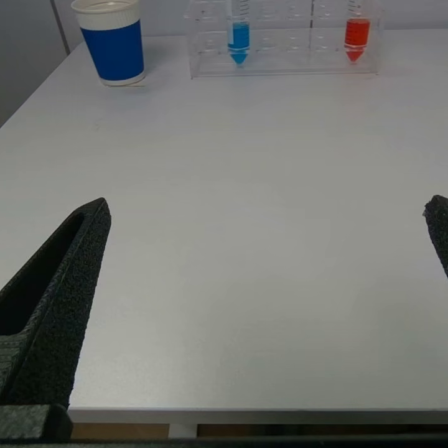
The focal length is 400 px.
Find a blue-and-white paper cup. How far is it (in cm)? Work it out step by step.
Position in the image: (108, 47)
Edges: (86, 43), (141, 39)
Size in the image = sqrt((141 - 86)^2 + (43 - 39)^2) = 55 px
True size ≈ 6.4 cm
Depth = focal length * true size / size in the image = 400 * 6.4 / 55 = 46.5 cm
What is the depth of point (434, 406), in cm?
20.3
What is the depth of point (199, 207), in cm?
32.5
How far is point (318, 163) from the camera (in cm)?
36.2
